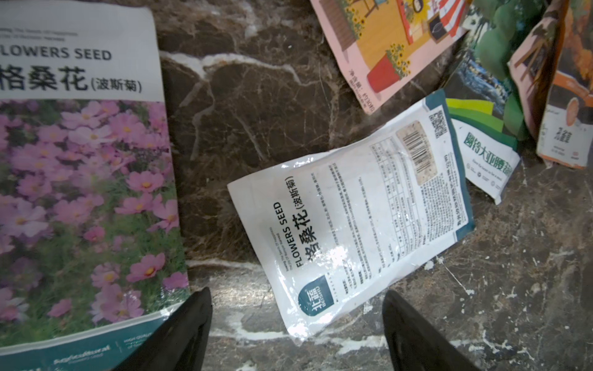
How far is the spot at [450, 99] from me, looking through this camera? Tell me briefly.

Looks like 15.9 cm.

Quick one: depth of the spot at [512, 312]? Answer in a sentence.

I'd say 20.3 cm.

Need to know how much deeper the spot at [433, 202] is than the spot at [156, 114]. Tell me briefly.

Estimated 4.5 cm.

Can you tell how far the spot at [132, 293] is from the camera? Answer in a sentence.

It's about 10.8 cm away.

